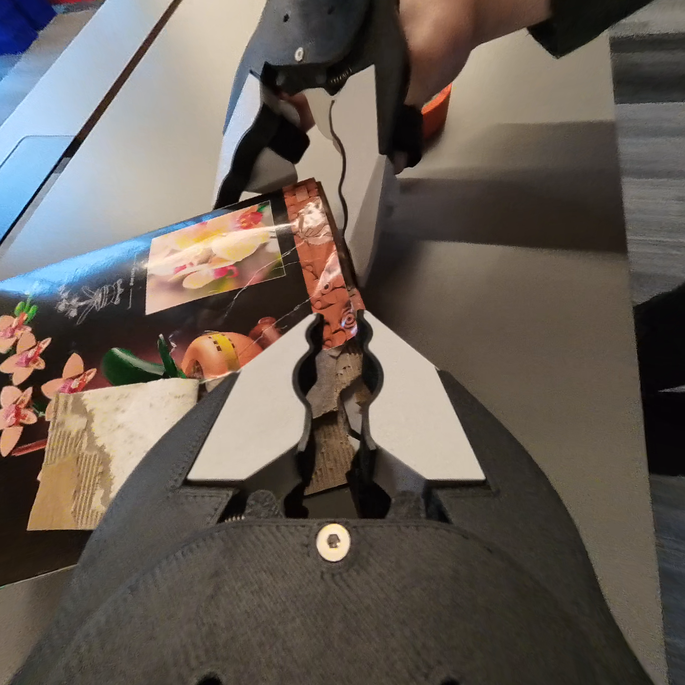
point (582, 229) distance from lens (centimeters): 21.6
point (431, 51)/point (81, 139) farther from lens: point (81, 139)
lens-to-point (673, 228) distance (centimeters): 97.0
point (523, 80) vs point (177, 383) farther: point (523, 80)
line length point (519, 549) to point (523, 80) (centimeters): 39.8
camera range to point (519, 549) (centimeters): 5.2
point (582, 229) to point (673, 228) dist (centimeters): 123.9
